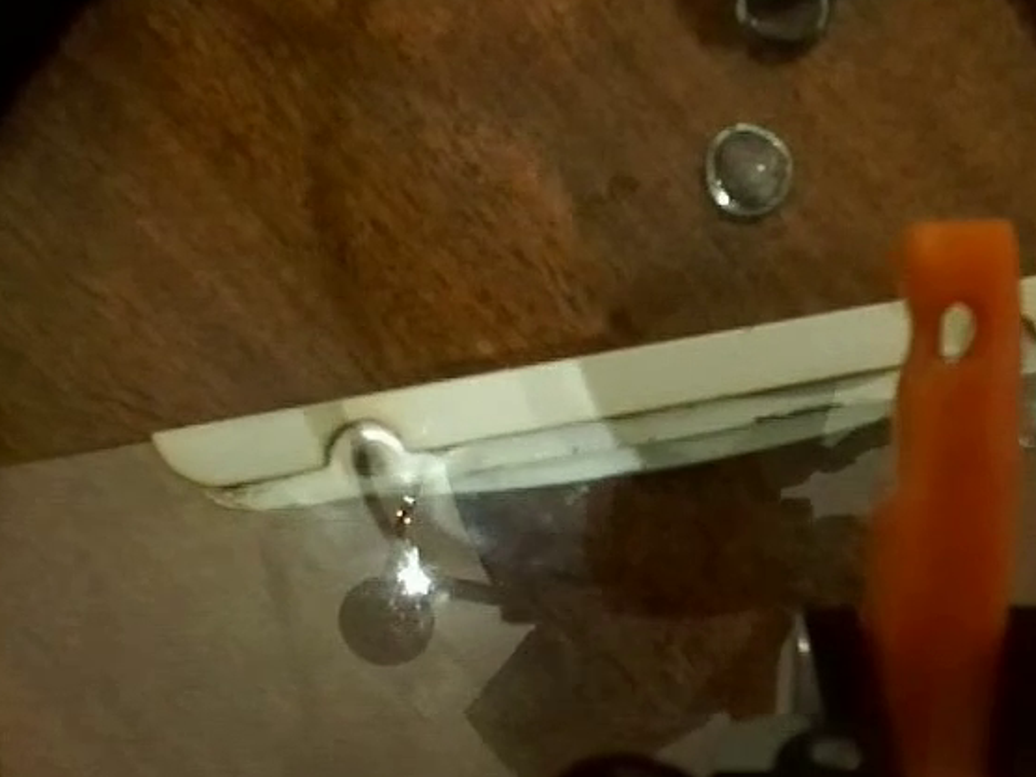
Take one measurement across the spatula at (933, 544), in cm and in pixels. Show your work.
True size ~ 1.6 cm
Edges: (868, 539), (1016, 552)
Size in pixels = sqrt((1016 - 868)**2 + (552 - 539)**2) = 149 px
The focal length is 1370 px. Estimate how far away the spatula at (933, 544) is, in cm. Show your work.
Distance from the camera = focal length * true size / size in pixels = 1370 * 1.6 / 149 = 14.7 cm
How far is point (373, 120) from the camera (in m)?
0.286
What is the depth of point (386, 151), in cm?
28.7
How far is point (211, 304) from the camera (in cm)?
28.6
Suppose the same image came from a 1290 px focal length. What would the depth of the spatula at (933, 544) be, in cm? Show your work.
Distance from the camera = focal length * true size / size in pixels = 1290 * 1.6 / 149 = 13.9 cm
